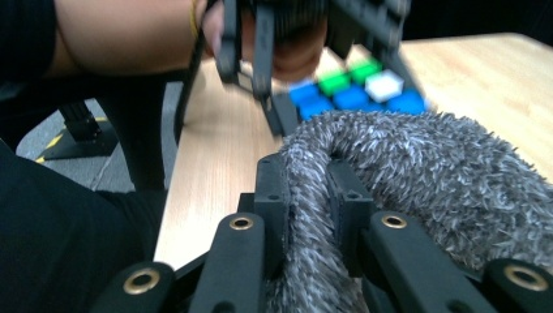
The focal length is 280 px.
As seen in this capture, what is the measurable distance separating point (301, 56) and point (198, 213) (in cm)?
15.2

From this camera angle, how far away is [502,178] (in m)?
0.081

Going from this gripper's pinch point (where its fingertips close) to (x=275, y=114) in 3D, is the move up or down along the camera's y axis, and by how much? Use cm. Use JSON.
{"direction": "up", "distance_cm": 2.8}

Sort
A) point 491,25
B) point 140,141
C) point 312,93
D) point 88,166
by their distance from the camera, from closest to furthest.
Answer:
point 312,93
point 140,141
point 491,25
point 88,166

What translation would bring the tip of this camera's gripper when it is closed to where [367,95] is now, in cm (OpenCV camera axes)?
(3.7, -3.7, 2.9)

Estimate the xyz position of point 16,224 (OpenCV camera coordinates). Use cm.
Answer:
(-17.9, 4.7, 19.4)

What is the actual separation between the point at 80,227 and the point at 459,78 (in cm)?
49.9

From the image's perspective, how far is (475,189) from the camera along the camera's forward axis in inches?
3.18

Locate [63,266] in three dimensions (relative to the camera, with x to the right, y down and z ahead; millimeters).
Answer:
(-158, 82, 209)

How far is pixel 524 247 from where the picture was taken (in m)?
0.074

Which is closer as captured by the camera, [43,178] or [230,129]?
[43,178]

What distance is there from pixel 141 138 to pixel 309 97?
37.7cm

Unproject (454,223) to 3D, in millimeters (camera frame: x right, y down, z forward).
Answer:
(52, 20, 82)

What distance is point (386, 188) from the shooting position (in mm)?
86

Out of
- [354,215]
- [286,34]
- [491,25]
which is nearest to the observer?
[354,215]

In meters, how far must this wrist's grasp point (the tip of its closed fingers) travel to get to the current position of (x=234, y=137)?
0.218

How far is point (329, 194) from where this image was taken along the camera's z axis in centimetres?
8.0

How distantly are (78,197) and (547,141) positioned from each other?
0.478 meters

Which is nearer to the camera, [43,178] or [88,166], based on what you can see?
[43,178]

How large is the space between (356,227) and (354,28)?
0.138m

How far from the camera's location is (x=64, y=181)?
0.269 meters

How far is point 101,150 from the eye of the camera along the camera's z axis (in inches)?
47.12

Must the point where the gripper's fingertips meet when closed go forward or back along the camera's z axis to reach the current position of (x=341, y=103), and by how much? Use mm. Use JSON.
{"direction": "forward", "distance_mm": 28}

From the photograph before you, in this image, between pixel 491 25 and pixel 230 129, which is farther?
pixel 491 25

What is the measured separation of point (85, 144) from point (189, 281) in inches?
56.17

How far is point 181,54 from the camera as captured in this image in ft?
0.999

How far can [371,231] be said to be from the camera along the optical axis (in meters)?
0.066
